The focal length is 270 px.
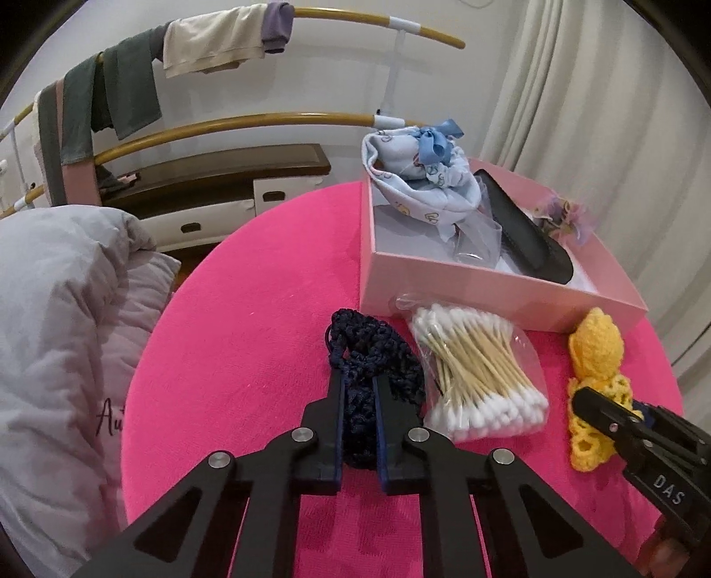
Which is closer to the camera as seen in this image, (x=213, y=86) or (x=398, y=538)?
(x=398, y=538)

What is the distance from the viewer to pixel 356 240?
18.4cm

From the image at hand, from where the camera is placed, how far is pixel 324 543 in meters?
0.073

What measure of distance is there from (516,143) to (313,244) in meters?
1.548

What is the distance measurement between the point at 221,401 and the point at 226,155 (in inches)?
54.40

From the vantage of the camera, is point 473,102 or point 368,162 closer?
point 368,162

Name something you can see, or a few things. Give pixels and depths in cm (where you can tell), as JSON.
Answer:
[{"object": "grey quilted duvet", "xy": [58, 320]}, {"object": "round table", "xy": [231, 320], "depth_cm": 12.7}]

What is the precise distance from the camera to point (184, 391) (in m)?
0.100

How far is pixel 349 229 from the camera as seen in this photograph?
191 mm

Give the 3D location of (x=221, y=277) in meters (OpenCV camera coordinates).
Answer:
(-0.073, -0.018, 0.144)

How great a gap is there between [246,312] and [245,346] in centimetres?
1.9

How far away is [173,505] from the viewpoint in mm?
47

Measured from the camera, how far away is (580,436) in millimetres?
107

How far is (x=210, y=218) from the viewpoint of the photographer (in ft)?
3.456

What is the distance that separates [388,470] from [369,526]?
36mm

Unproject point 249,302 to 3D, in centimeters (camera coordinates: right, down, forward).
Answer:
(-5.2, -0.4, 13.6)

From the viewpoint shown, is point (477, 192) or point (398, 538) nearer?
point (398, 538)

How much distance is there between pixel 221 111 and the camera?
100.9cm
